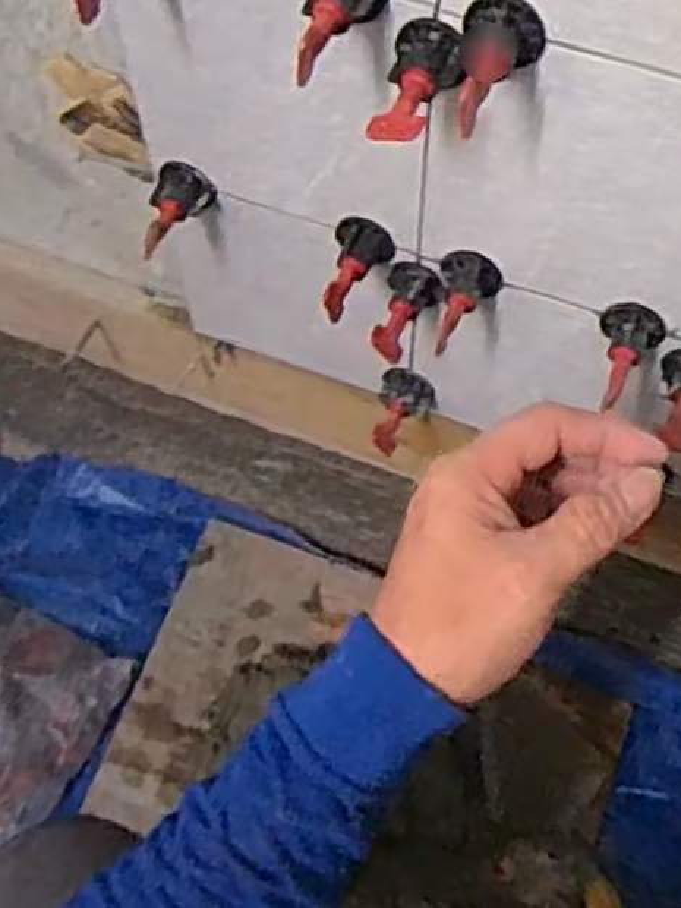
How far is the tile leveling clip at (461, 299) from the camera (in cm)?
50.9
